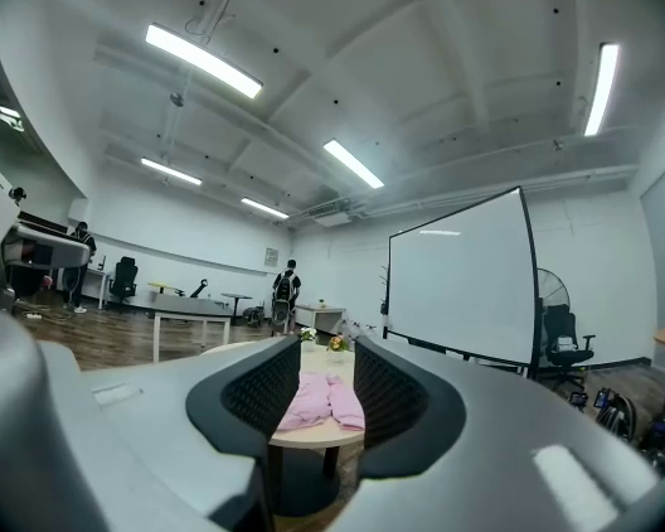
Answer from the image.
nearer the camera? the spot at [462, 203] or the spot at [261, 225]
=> spot at [462, 203]
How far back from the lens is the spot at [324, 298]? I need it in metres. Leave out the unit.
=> 4.87
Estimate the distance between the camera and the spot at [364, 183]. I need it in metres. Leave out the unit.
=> 3.86
